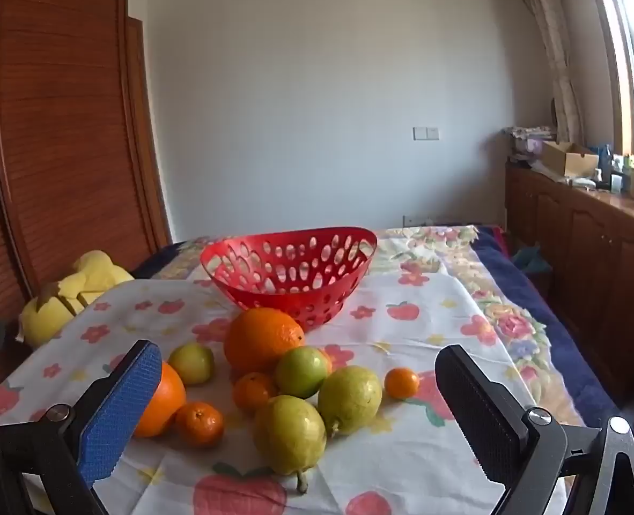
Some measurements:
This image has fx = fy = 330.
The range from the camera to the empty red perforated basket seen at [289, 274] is 565 millimeters.
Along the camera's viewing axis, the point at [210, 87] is 2028 millimeters out.
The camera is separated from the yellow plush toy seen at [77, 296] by 709 millimeters.
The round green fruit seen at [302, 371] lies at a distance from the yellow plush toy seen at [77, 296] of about 749 millimeters.
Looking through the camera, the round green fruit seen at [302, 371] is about 293 millimeters away.
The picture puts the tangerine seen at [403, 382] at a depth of 304 millimeters.
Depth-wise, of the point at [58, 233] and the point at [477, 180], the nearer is the point at [58, 233].
